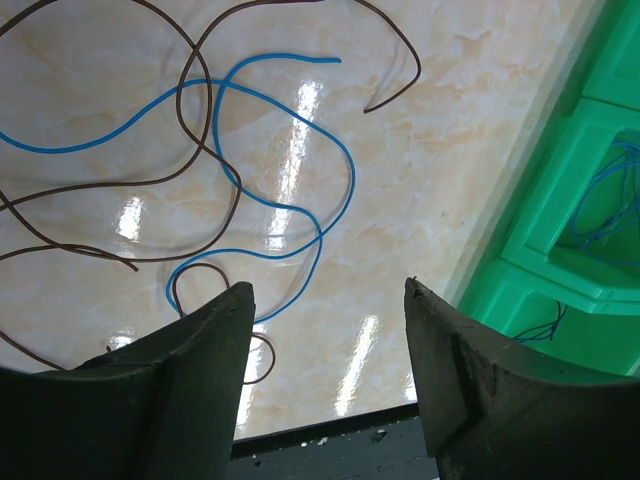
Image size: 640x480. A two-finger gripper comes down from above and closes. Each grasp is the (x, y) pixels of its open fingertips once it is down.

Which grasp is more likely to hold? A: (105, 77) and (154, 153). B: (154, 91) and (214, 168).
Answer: A

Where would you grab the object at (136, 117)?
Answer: [[114, 89], [156, 138]]

